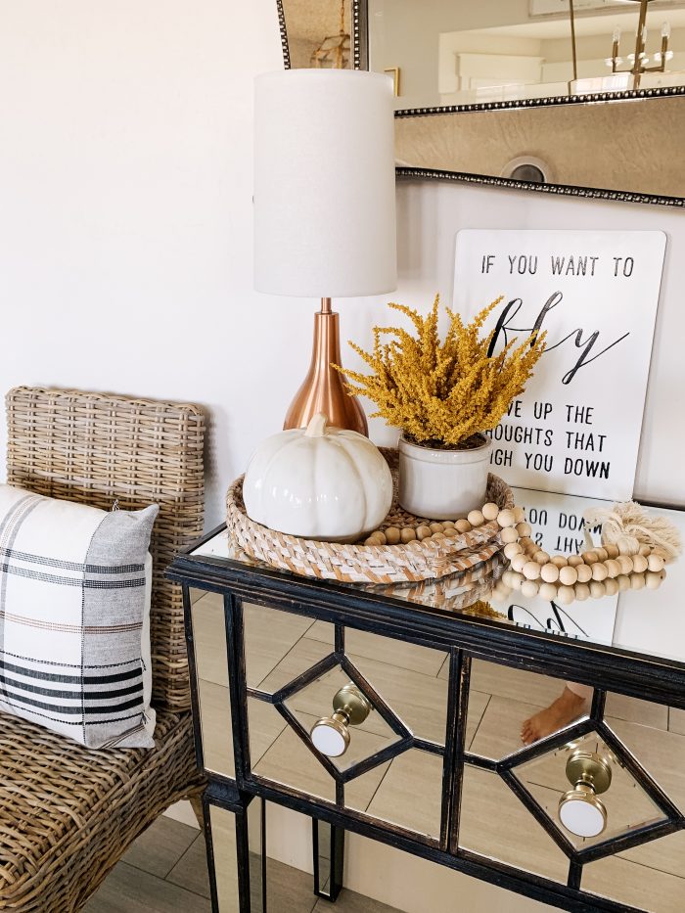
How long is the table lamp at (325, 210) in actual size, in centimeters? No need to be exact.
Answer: Looks like 50 cm.
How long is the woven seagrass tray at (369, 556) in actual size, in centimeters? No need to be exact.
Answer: Looks like 35 cm.
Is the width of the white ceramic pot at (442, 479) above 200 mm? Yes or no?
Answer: no
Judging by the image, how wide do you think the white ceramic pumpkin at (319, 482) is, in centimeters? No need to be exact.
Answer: Around 20 cm, I'd say.
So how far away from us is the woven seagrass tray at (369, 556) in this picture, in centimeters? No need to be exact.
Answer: Estimated at 147 cm.
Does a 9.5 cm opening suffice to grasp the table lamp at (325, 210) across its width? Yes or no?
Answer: no
